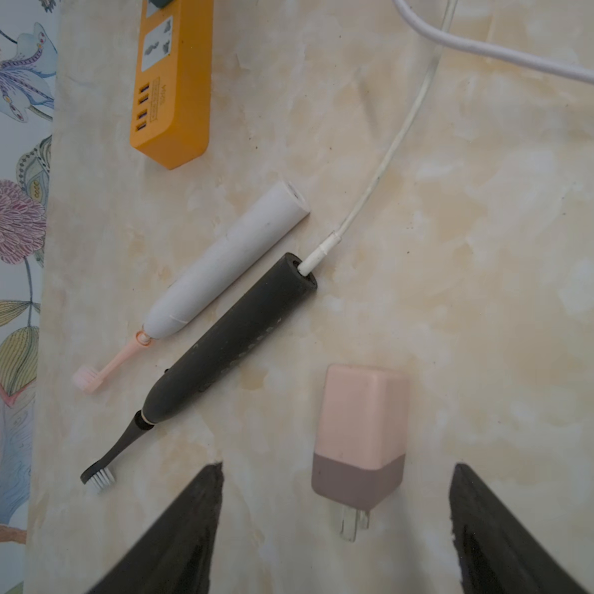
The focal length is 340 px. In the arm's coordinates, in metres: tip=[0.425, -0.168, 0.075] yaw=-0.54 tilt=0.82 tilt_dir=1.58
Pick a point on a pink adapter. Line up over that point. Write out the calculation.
Pink adapter: at (359, 432)
Going straight down, the gripper lands at: (375, 461)
Gap right in the image ≈ -0.005 m
Gap up in the image ≈ 0.009 m
Image right, in the arm's axes = (cos(yaw), sin(yaw)) = (cos(-0.54), sin(-0.54)) = (0.858, -0.514)
Image up, in the arm's axes = (-sin(yaw), cos(yaw)) = (0.514, 0.858)
Move = gap right · image right + gap up · image up = -0.005 · (0.858, -0.514) + 0.009 · (0.514, 0.858) = (0.000, 0.010) m
New position = tip + move = (0.425, -0.168) + (0.000, 0.010) = (0.425, -0.158) m
Distance to move = √(0.000² + 0.010²) = 0.010 m
Already lined up (within 0.02 m)? 0.010 < 0.02, so yes
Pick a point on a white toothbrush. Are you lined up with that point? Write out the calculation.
White toothbrush: at (226, 265)
Going straight down, the gripper lands at: (375, 461)
Gap right in the image ≈ -0.100 m
Gap up in the image ≈ 0.085 m
Image right, in the arm's axes = (cos(yaw), sin(yaw)) = (cos(-0.54), sin(-0.54)) = (0.858, -0.514)
Image up, in the arm's axes = (-sin(yaw), cos(yaw)) = (0.514, 0.858)
Move = gap right · image right + gap up · image up = -0.100 · (0.858, -0.514) + 0.085 · (0.514, 0.858) = (-0.042, 0.124) m
New position = tip + move = (0.425, -0.168) + (-0.042, 0.124) = (0.383, -0.044) m
Distance to move = √((-0.042)² + 0.124²) = 0.131 m
Lined up (within 0.02 m)? 0.131 ≥ 0.02, so no
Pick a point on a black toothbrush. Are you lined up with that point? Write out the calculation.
Black toothbrush: at (234, 333)
Going straight down, the gripper lands at: (375, 461)
Gap right in the image ≈ -0.087 m
Gap up in the image ≈ 0.047 m
Image right, in the arm's axes = (cos(yaw), sin(yaw)) = (cos(-0.54), sin(-0.54)) = (0.858, -0.514)
Image up, in the arm's axes = (-sin(yaw), cos(yaw)) = (0.514, 0.858)
Move = gap right · image right + gap up · image up = -0.087 · (0.858, -0.514) + 0.047 · (0.514, 0.858) = (-0.050, 0.085) m
New position = tip + move = (0.425, -0.168) + (-0.050, 0.085) = (0.375, -0.083) m
Distance to move = √((-0.050)² + 0.085²) = 0.099 m
Lined up (within 0.02 m)? 0.099 ≥ 0.02, so no
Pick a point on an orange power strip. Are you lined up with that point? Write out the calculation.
Orange power strip: at (172, 77)
Going straight down, the gripper lands at: (375, 461)
Gap right in the image ≈ -0.151 m
Gap up in the image ≈ 0.217 m
Image right, in the arm's axes = (cos(yaw), sin(yaw)) = (cos(-0.54), sin(-0.54)) = (0.858, -0.514)
Image up, in the arm's axes = (-sin(yaw), cos(yaw)) = (0.514, 0.858)
Move = gap right · image right + gap up · image up = -0.151 · (0.858, -0.514) + 0.217 · (0.514, 0.858) = (-0.018, 0.264) m
New position = tip + move = (0.425, -0.168) + (-0.018, 0.264) = (0.407, 0.096) m
Distance to move = √((-0.018)² + 0.264²) = 0.265 m
Lined up (within 0.02 m)? 0.265 ≥ 0.02, so no
